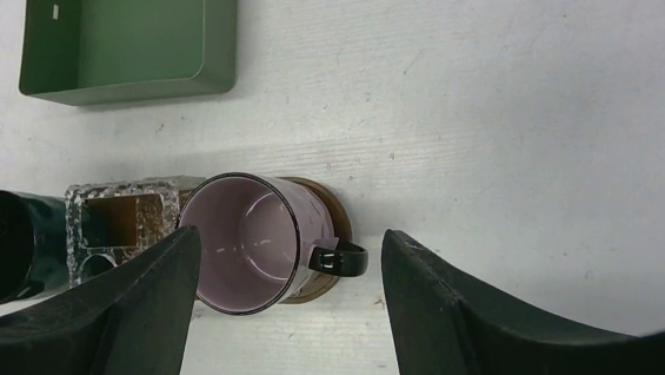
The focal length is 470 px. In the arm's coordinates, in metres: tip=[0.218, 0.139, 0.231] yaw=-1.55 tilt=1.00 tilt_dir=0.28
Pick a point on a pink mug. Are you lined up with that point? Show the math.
Pink mug: pixel (267, 231)
Where the gripper would land if it went straight down: (402, 226)
Error right in the picture ≈ -0.101 m
Error up in the picture ≈ -0.005 m
Picture right, in the arm's axes = (cos(yaw), sin(yaw)) = (cos(-1.55), sin(-1.55)) = (0.021, -1.000)
Picture up, in the arm's axes = (-sin(yaw), cos(yaw)) = (1.000, 0.021)
Move = error right × picture right + error up × picture up = -0.101 × (0.021, -1.000) + (-0.005) × (1.000, 0.021) = (-0.007, 0.101) m
New position = tip + move = (0.218, 0.139) + (-0.007, 0.101) = (0.211, 0.240) m
Length of the move = √((-0.007)² + 0.101²) = 0.101 m
Lined up (within 0.02 m)? 0.101 ≥ 0.02, so no
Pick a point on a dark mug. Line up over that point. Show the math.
Dark mug: pixel (34, 275)
Where the gripper would land if it went straight down: (402, 226)
Error right in the picture ≈ -0.254 m
Error up in the picture ≈ -0.038 m
Picture right, in the arm's axes = (cos(yaw), sin(yaw)) = (cos(-1.55), sin(-1.55)) = (0.021, -1.000)
Picture up, in the arm's axes = (-sin(yaw), cos(yaw)) = (1.000, 0.021)
Move = error right × picture right + error up × picture up = -0.254 × (0.021, -1.000) + (-0.038) × (1.000, 0.021) = (-0.043, 0.253) m
New position = tip + move = (0.218, 0.139) + (-0.043, 0.253) = (0.175, 0.392) m
Length of the move = √((-0.043)² + 0.253²) = 0.257 m
Already lined up (within 0.02 m)? 0.257 ≥ 0.02, so no
